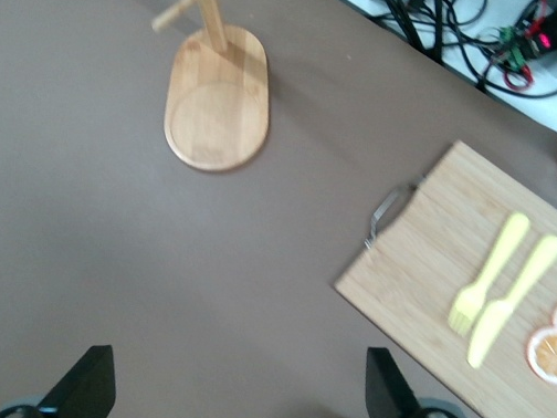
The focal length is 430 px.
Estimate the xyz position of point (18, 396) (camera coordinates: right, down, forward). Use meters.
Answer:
(-0.302, 0.217, 0.483)

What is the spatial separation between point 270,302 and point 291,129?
22.3 cm

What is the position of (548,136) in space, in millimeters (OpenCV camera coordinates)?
(335, -90, 536)

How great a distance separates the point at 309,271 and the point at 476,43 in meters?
0.391

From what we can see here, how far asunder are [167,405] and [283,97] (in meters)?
0.405

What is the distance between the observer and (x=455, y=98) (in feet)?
1.848

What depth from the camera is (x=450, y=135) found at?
54.9 cm

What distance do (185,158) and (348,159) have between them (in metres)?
0.209

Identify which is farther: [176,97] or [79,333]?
[176,97]

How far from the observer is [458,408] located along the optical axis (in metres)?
0.455

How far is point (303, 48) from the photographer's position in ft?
1.960

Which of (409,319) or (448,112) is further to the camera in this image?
(448,112)

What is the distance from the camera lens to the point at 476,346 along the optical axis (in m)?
0.461

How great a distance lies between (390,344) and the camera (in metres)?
0.483

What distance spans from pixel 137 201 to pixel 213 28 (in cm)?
24.4

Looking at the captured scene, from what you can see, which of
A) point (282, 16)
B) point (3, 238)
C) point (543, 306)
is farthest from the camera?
point (282, 16)

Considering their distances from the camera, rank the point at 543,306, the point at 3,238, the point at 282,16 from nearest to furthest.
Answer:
the point at 543,306 < the point at 3,238 < the point at 282,16

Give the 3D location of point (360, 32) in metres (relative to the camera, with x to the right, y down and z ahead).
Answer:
(0.115, -0.247, 0.600)

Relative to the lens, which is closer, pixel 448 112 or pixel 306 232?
pixel 306 232

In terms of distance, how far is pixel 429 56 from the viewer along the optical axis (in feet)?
1.932

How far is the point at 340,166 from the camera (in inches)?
21.48

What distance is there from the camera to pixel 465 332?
1.532ft

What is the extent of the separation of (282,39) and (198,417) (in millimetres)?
498
